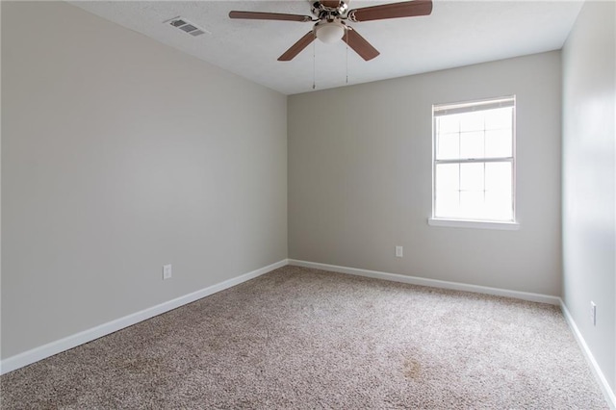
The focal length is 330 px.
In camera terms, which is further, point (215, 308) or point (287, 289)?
point (287, 289)

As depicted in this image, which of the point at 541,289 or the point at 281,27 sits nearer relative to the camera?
the point at 281,27

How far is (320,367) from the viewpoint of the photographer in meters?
2.14

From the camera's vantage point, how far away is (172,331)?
269cm

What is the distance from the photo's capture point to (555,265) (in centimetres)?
327

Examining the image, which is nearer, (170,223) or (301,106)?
(170,223)

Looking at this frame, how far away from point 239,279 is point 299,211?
137cm

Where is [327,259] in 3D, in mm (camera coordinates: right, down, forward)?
(280, 771, 4609)

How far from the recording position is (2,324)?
2055 millimetres

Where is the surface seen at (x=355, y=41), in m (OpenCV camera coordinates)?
(0.36, -1.22, 2.43)

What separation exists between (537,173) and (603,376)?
6.58ft

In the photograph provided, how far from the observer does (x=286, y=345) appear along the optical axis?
2434 mm

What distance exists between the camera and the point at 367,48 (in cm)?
249

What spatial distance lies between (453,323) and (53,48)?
3.76m

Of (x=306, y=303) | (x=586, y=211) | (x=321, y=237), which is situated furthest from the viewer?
(x=321, y=237)

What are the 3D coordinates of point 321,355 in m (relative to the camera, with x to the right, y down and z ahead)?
(0.10, 1.06, 2.29)

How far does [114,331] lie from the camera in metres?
2.67

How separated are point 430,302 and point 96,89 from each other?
3.57m

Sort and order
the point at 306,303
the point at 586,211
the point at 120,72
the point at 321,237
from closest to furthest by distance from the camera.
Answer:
the point at 586,211, the point at 120,72, the point at 306,303, the point at 321,237

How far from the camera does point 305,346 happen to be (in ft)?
7.93

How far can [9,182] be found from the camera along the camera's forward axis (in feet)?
6.84

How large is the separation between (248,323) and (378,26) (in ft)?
9.00

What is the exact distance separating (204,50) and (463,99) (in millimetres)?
2804
